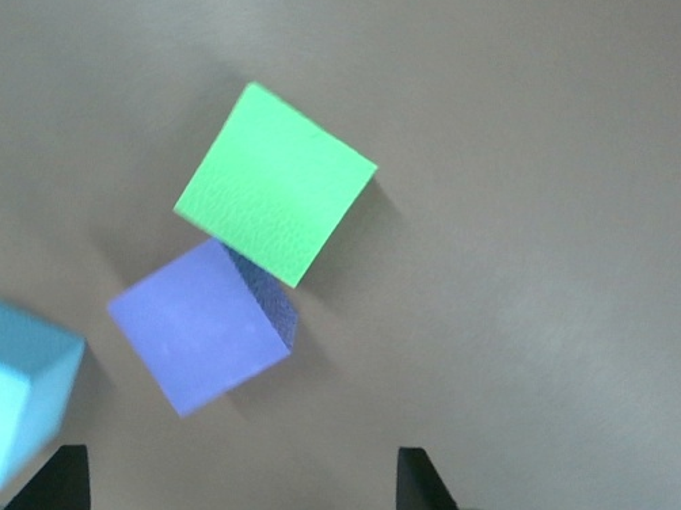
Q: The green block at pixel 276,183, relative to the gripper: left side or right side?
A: Should be right.
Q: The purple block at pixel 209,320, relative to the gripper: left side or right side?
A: Should be left.
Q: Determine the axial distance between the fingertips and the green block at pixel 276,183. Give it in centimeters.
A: 5.6cm or so.
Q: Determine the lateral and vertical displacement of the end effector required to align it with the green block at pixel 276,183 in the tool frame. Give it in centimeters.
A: It's 1.0cm right and 9.6cm up.
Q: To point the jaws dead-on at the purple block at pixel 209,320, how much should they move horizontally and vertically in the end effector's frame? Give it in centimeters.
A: The gripper should go 1.8cm left and 3.8cm up.
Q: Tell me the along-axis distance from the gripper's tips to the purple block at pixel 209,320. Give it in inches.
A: About 2.7in, forward only.
